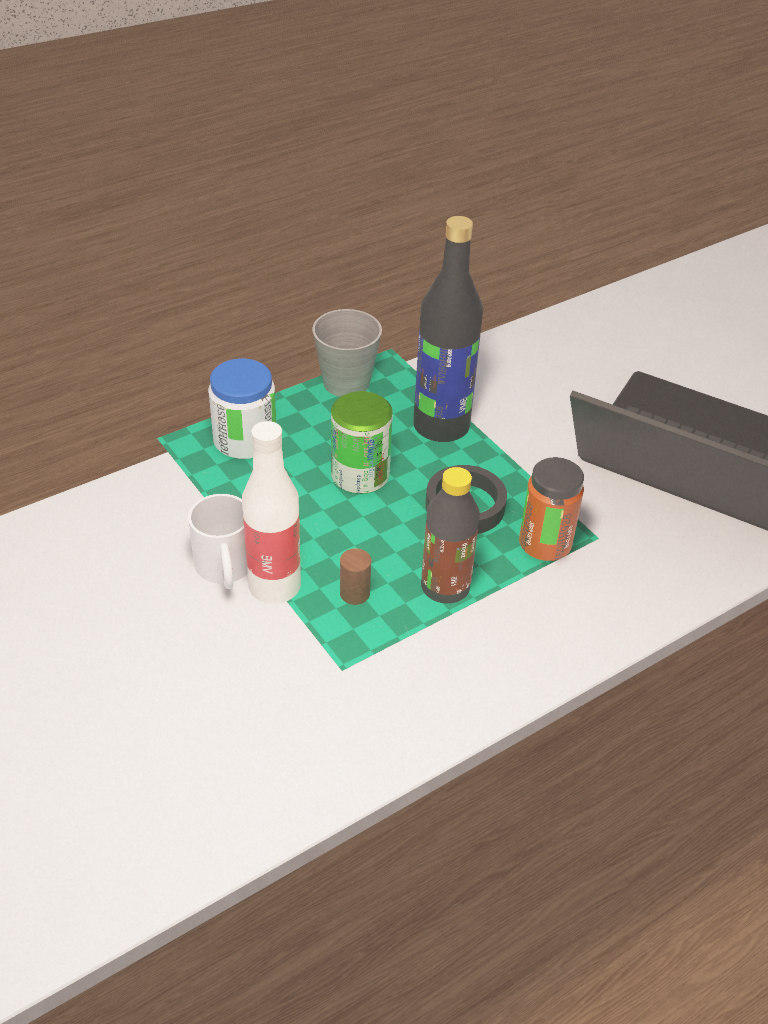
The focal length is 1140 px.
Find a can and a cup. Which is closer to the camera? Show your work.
Can: pixel (361, 442), depth ≈ 134.8 cm
Cup: pixel (346, 363), depth ≈ 149.3 cm
Depths: 134.8 < 149.3
Closer: can
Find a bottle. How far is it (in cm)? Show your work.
Position in the image: (448, 342)
Endpoints: (420, 326), (480, 331)
Span in pixels = sqrt((480 - 420)^2 + (331 - 326)^2) = 60 px
Physical span ≈ 7.3 cm
Distance from the camera = focal length * physical span / span in pixels = 1140 * 7.3 / 60 = 138.7 cm
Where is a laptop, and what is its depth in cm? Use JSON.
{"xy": [679, 450], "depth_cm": 129.1}
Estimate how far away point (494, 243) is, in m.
3.442
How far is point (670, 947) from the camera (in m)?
1.901
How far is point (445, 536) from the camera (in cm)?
121.6
